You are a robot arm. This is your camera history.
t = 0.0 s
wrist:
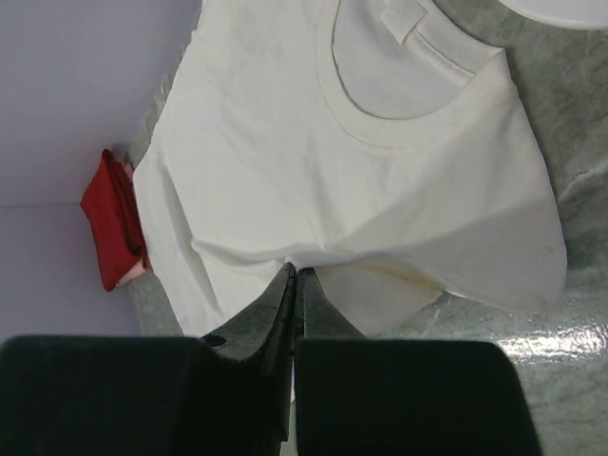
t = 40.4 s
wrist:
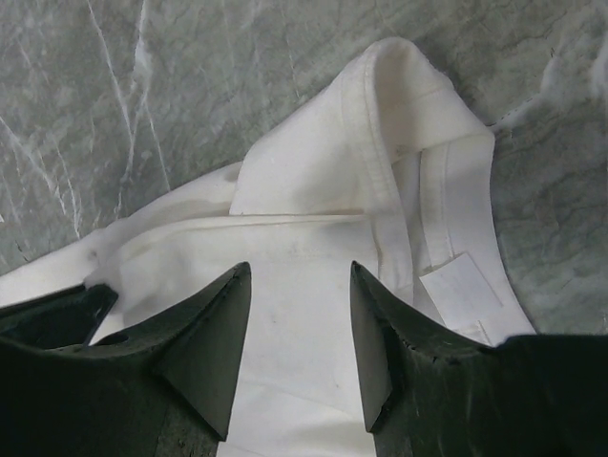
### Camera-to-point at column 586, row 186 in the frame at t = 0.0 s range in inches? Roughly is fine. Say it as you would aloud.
eight inches

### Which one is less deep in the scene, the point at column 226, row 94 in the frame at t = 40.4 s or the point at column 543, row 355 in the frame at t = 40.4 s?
the point at column 543, row 355 in the frame at t = 40.4 s

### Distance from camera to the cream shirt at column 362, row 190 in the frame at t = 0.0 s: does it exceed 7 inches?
yes

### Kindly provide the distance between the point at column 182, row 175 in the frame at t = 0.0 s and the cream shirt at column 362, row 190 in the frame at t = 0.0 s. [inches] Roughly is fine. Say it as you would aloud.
fourteen inches

